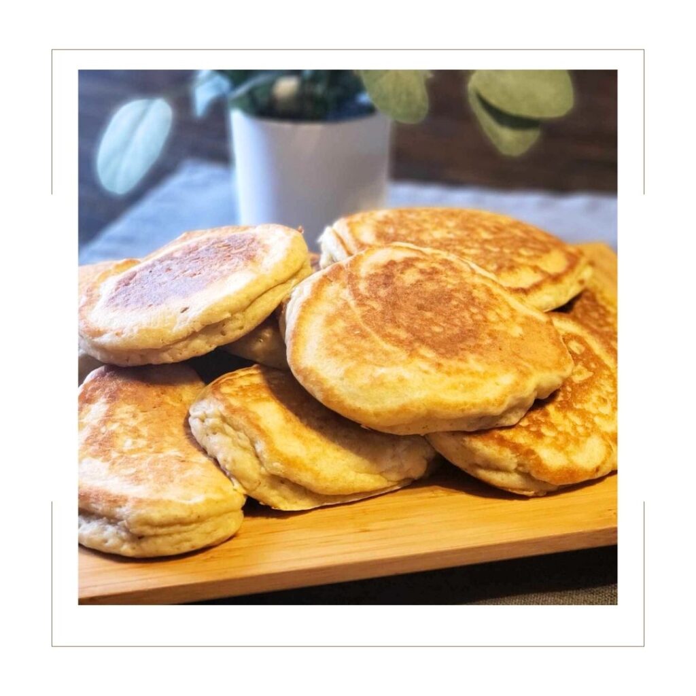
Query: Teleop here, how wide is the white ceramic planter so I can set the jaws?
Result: 8.2 cm
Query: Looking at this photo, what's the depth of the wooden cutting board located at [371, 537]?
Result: 49.0 cm
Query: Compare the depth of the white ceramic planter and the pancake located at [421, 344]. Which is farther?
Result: The white ceramic planter
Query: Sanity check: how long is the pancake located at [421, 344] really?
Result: 10.7 cm
